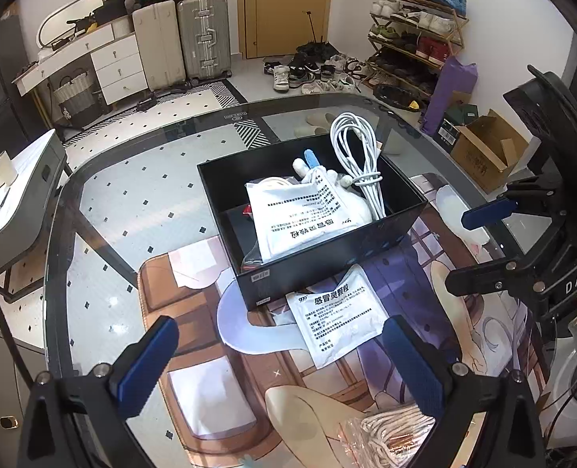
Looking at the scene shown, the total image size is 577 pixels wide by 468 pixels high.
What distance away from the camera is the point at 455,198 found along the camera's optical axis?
0.311 meters

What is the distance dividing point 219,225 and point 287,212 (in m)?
0.057

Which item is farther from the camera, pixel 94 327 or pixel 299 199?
pixel 94 327

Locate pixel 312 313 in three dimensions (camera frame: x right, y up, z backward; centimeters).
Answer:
(2.0, -6.7, -19.7)

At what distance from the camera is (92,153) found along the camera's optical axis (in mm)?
1048

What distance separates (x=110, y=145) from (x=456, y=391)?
62.88 inches

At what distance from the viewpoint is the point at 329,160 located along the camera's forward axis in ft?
0.900

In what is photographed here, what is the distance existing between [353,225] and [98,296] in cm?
83.5

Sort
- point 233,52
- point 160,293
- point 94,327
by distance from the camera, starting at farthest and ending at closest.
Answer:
point 233,52 → point 94,327 → point 160,293

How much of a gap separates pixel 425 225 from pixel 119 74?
1965mm

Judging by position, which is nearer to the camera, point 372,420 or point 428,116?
point 372,420

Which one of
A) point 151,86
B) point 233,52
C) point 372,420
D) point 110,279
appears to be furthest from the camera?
point 233,52

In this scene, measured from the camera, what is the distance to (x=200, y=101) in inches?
52.14

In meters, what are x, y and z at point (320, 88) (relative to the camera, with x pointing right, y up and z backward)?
(0.192, 0.858, -1.237)

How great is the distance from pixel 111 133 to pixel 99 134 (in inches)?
5.35

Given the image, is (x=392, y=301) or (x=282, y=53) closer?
(x=392, y=301)

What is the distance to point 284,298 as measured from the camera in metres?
0.215

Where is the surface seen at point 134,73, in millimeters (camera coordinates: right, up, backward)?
(-1078, 1167, -1192)

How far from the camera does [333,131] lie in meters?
0.222

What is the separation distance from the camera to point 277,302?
212 millimetres

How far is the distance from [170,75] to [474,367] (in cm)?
205.8

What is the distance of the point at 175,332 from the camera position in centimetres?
9.7

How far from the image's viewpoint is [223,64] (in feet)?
4.811
